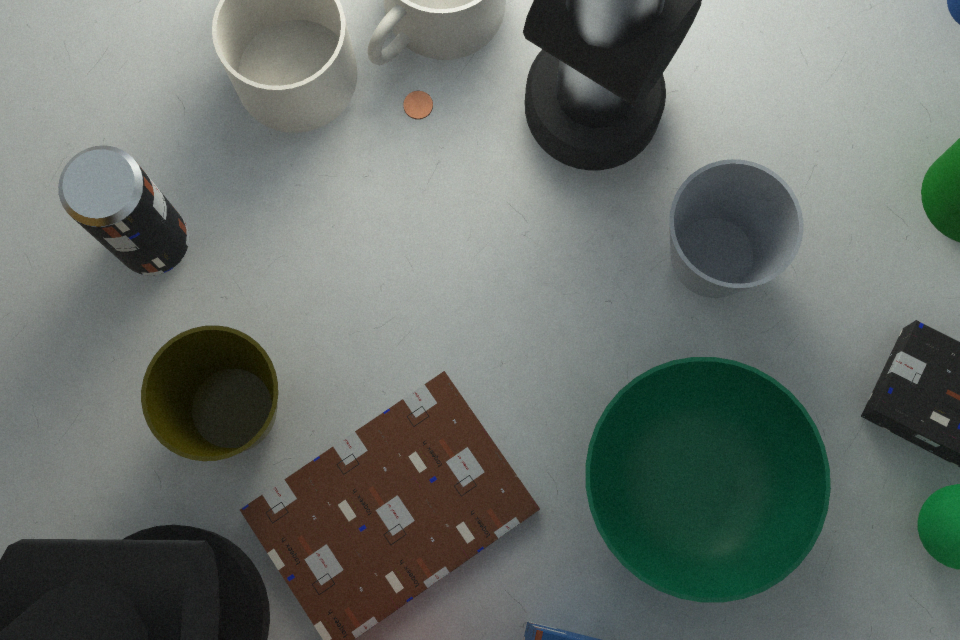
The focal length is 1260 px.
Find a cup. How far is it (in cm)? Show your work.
Position in the image: (733, 228)
Edges: (670, 230), (802, 225)
Size in pixels = sqrt((802 - 670)^2 + (230 - 225)^2) = 132 px
Actual size ≈ 9.2 cm
Distance from the camera = focal length * actual size / size in pixels = 1260 * 9.2 / 132 = 87.8 cm
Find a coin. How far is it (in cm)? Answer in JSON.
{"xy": [418, 105], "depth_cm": 93.1}
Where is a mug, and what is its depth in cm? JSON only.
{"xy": [436, 28], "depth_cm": 88.9}
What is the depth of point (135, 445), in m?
0.882
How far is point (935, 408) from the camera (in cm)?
85.4
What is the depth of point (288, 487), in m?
0.864
